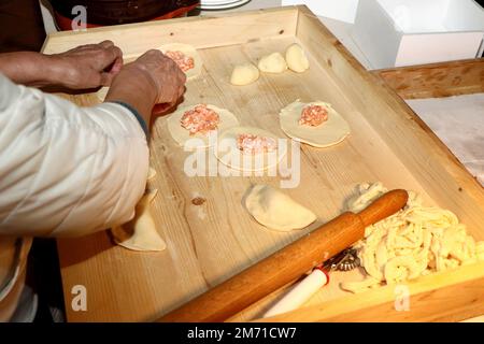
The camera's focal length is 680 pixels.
[request] Could you tell me how long the raw dough round at x=317, y=132 is in the real world, in millimetres?
[reply] about 111 mm
[request] how far away is the raw dough round at x=317, y=132 from the camera in this shot
[millimetres]
[reply] about 1047 mm
